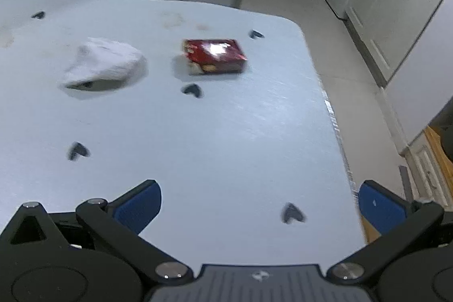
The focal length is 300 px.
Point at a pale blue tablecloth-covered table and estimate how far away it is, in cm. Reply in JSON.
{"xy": [220, 141], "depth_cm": 36.8}
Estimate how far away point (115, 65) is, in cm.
36.3
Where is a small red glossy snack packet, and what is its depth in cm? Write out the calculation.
Pixel: (214, 57)
Opposite edges: (185, 57), (246, 56)
Apparent size = √((246 − 185)² + (57 − 56)²) = 61 px
True size ≈ 9.2 cm
Depth = focal length × true size ÷ apparent size = 300 × 9.2 ÷ 61 = 45.2 cm
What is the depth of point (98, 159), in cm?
30.3
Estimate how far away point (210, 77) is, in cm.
43.8
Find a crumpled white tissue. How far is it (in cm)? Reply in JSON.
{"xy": [104, 65], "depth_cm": 35.6}
